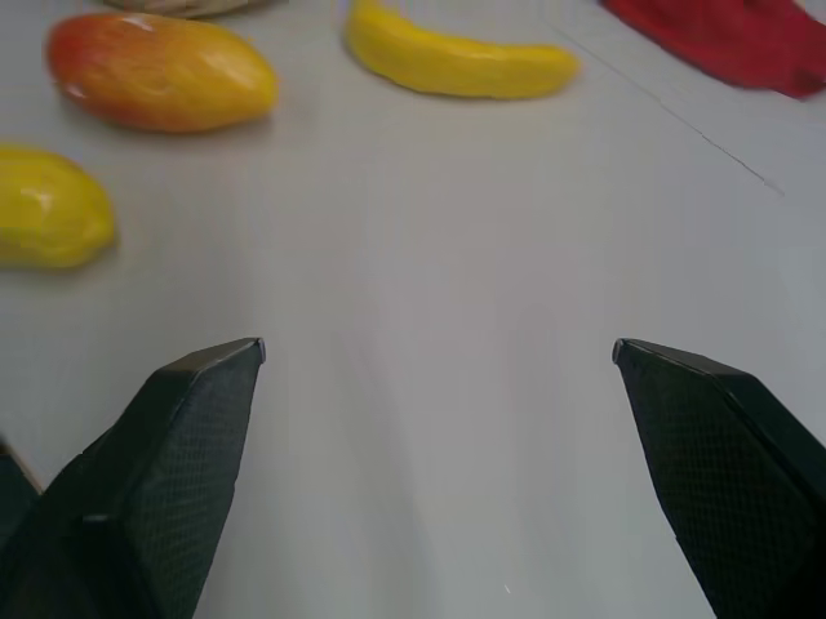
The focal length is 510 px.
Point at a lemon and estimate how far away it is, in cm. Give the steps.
Position in the image: (48, 209)
Endpoints: (58, 154), (58, 268)
Apparent size = 268 - 154 = 114 px
True size ≈ 4.5 cm
Distance from the camera = focal length * true size / apparent size = 510 * 4.5 / 114 = 20.1 cm
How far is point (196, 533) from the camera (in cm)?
6.9
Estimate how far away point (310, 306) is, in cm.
22.5
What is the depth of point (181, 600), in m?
0.06
